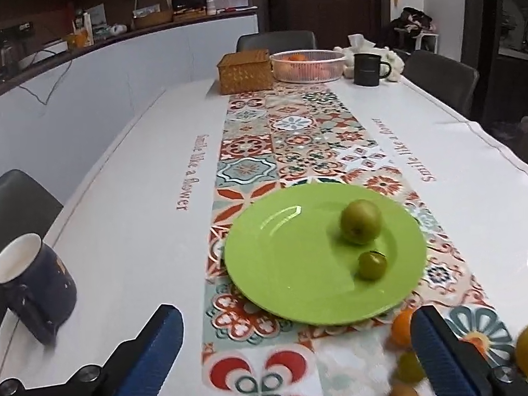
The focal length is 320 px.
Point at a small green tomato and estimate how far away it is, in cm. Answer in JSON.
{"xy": [372, 265], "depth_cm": 30.7}
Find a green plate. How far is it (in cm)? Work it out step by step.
Pixel: (290, 265)
Opposite edges: (223, 248), (426, 260)
Size in pixels = √((426 − 223)² + (260 − 248)²) = 203 px
Actual size ≈ 21.7 cm
Depth = focal length × actual size / size in pixels = 320 × 21.7 / 203 = 34.2 cm
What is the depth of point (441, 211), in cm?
40.9
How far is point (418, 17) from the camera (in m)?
1.818
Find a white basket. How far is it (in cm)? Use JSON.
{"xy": [308, 66], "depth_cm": 90.1}
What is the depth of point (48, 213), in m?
0.459
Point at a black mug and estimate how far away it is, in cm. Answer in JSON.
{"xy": [368, 69], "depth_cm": 88.1}
